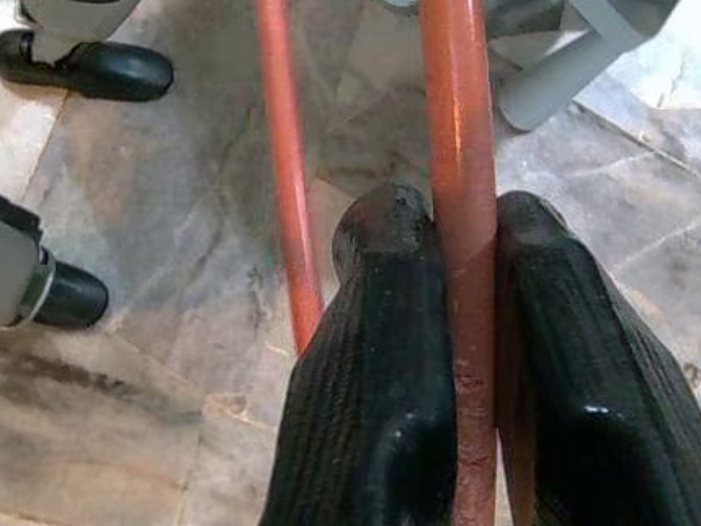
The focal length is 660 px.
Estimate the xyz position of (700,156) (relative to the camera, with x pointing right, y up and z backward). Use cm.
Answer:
(54.9, 16.6, -99.3)

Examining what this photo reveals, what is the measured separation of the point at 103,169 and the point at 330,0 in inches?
13.67

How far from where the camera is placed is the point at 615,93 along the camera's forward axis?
95.8cm

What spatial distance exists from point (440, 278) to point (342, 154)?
76.8cm

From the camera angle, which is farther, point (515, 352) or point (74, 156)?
point (74, 156)

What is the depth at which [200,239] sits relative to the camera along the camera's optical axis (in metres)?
0.78

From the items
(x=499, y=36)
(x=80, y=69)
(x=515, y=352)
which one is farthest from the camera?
(x=499, y=36)

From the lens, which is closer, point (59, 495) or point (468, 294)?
point (468, 294)

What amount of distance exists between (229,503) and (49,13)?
0.53 meters

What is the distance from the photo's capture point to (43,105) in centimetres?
74.5

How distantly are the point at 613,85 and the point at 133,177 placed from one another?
0.69 m

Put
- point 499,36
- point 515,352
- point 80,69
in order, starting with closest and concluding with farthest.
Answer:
point 515,352 → point 80,69 → point 499,36

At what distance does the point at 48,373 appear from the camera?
0.73m

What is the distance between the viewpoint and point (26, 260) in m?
0.48

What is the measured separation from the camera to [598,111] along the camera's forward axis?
3.106ft

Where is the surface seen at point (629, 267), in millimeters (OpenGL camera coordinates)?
(404, -7, -937)

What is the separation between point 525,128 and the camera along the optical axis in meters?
0.89

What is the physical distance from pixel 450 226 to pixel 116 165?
2.408 feet

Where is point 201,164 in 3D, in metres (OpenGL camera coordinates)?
(-0.170, 0.115, -0.781)

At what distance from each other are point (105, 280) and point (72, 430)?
155mm

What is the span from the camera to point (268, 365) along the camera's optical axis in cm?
78.7

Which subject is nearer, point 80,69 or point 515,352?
point 515,352

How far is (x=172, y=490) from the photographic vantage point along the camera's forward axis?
75.1 cm
